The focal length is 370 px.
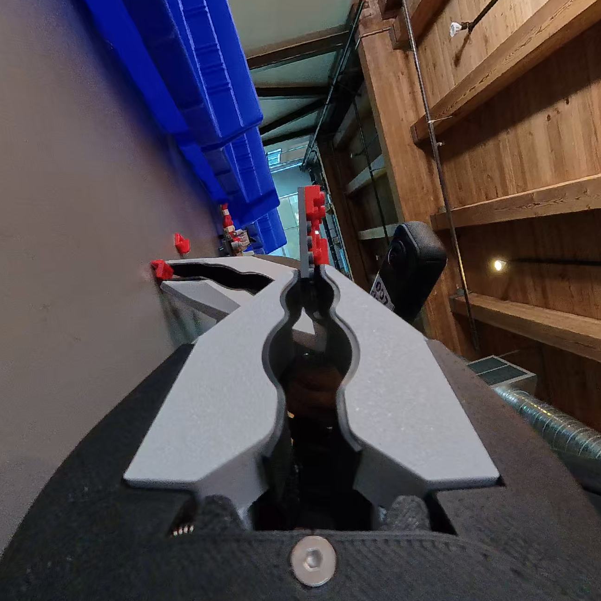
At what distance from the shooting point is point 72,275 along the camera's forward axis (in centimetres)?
14.1

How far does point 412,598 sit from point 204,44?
0.499m

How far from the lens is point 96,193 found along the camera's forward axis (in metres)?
0.184

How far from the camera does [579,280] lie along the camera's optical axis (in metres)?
3.296

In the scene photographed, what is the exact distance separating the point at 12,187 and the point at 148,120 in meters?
0.252

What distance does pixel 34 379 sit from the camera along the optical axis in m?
0.106

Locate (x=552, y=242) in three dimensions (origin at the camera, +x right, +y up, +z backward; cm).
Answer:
(240.2, 54.5, -348.8)

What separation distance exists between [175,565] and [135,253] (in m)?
0.187

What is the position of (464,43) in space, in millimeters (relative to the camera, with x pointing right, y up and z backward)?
(1738, 2708, -3965)

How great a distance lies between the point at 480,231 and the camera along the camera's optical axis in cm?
463.7

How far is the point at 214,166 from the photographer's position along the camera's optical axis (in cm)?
47.7

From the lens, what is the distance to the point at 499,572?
48mm

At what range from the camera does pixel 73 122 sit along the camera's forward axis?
0.604 feet

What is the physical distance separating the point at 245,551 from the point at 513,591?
0.035m

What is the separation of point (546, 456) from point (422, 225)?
0.216m

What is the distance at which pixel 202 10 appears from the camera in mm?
420

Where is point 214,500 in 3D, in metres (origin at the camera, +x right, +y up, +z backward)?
(-0.014, -0.033, -0.060)
